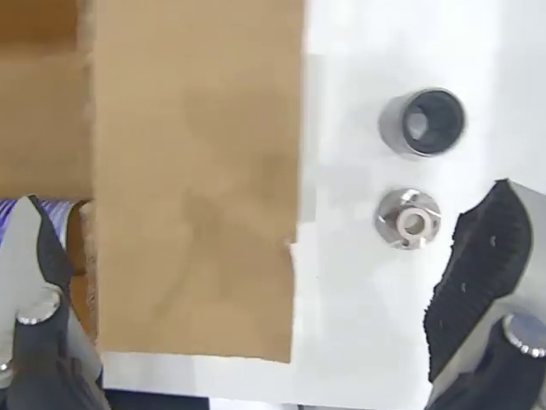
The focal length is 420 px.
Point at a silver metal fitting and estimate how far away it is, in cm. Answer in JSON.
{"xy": [407, 217], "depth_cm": 37.1}
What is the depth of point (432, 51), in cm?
36.3
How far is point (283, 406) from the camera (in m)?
0.447
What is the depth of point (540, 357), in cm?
6.9
